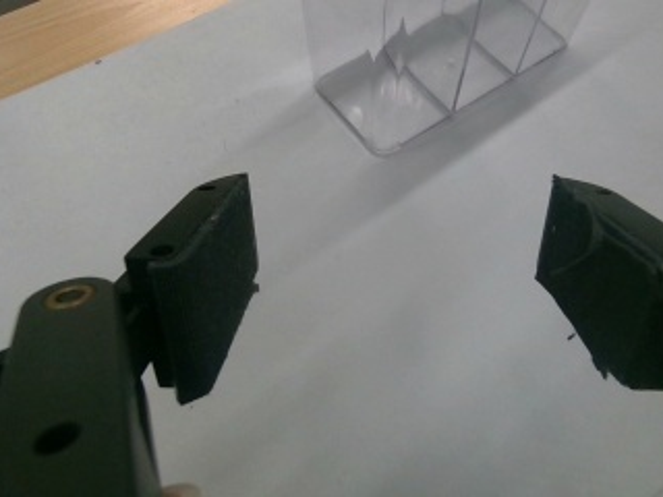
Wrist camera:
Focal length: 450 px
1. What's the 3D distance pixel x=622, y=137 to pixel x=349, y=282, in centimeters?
14.7
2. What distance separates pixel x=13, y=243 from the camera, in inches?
7.9
